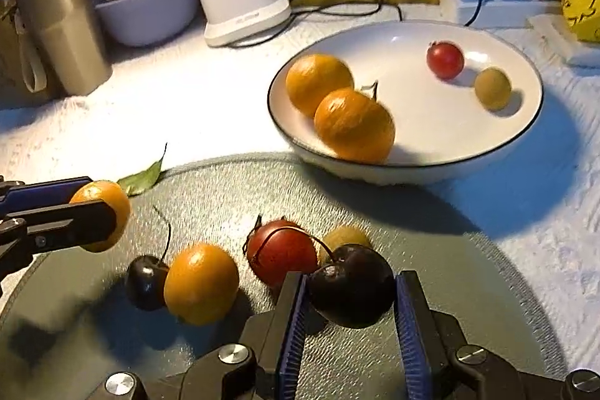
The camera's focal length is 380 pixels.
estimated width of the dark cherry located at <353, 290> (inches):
0.9
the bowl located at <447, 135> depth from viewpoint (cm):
22.9
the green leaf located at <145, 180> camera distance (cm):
23.6
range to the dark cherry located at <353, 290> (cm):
11.1
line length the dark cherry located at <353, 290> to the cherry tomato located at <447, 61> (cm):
20.0
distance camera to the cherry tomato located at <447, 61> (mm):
258
